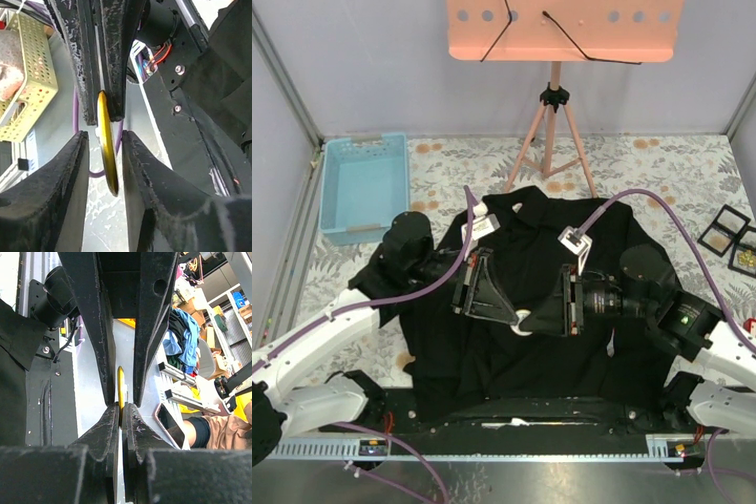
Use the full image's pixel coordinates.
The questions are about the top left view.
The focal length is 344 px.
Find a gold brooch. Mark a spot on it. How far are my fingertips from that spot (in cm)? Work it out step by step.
Where the fingertips would meet: at (105, 135), depth ≈ 14.9 cm
Gold brooch: at (109, 152), depth ≈ 12.4 cm
Forward = object depth - fingertip depth = 12.4 - 14.9 = -2.5 cm
Right of the fingertips ≈ 0.1 cm
Down from the fingertips ≈ 0.3 cm
Total distance = sqrt(forward^2 + right^2 + down^2) = sqrt((-2.5)^2 + 0.1^2 + 0.3^2) = 2.5 cm
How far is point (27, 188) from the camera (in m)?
0.083
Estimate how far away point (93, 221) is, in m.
0.559
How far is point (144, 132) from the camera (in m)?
0.515
